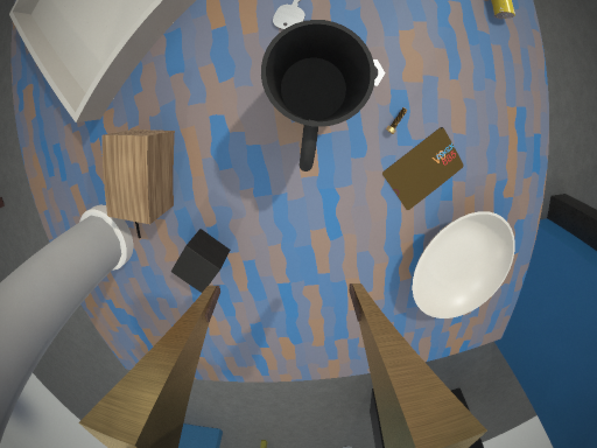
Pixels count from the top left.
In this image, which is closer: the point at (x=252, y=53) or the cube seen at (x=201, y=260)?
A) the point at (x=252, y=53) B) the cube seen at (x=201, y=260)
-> A)
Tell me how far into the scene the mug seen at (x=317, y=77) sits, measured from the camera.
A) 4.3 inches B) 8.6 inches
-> B)
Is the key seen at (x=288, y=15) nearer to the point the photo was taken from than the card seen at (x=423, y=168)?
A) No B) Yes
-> B)
